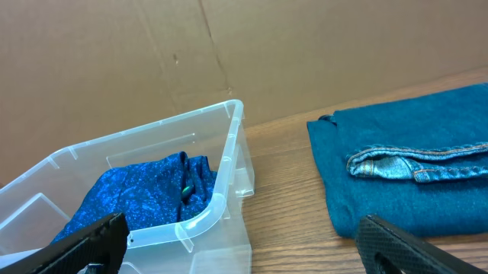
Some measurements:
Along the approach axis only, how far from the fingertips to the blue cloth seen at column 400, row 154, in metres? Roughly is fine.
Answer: That'd be 0.17 m.
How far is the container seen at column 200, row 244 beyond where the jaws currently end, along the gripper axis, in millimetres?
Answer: Estimated 70 mm.
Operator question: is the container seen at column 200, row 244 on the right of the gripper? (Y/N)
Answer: N.
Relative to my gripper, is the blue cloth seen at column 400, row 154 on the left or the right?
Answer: Right for the blue cloth seen at column 400, row 154.
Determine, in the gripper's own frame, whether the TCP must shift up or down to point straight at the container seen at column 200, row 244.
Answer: For pointing at the container seen at column 200, row 244, the required vertical shift in the end effector's frame is down.
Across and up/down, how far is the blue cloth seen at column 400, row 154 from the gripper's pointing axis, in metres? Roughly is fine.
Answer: Move the gripper 0.18 m right and 0.06 m down.
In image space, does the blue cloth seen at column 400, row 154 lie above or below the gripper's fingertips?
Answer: In the picture, the blue cloth seen at column 400, row 154 is above the gripper's fingertips.
